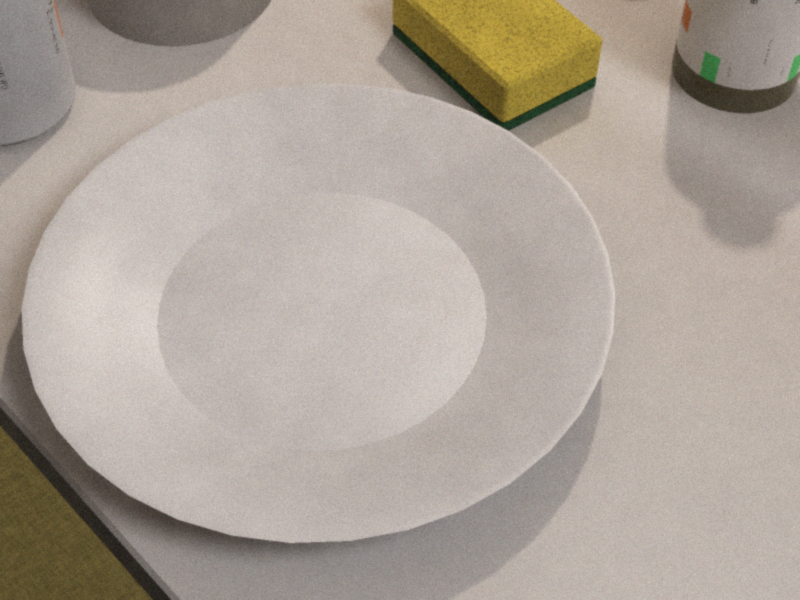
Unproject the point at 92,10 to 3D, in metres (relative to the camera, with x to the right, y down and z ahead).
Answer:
(-0.156, -0.147, 0.668)

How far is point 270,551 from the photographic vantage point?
47.9cm

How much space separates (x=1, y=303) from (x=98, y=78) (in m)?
0.14

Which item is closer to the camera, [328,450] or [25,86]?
[328,450]

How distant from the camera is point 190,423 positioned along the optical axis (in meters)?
0.51

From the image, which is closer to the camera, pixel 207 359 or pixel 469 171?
pixel 207 359

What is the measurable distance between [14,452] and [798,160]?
1213 millimetres

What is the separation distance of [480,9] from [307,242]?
0.15m

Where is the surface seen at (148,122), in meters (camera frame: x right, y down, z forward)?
(-0.119, -0.084, 0.621)

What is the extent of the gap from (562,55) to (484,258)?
0.368 ft

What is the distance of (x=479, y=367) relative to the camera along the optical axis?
20.71 inches

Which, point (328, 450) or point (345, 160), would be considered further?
point (345, 160)

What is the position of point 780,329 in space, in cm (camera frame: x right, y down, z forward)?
(15.8, 1.2, 54.5)

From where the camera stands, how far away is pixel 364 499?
0.47 metres

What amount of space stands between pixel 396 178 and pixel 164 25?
15.1cm

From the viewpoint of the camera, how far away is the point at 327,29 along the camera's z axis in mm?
665

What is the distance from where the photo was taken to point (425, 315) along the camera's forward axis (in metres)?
0.54

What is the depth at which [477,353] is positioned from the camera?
531 mm

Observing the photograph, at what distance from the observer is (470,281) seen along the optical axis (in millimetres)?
555

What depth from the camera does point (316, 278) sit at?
0.56 metres

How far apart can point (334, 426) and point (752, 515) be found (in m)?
0.16
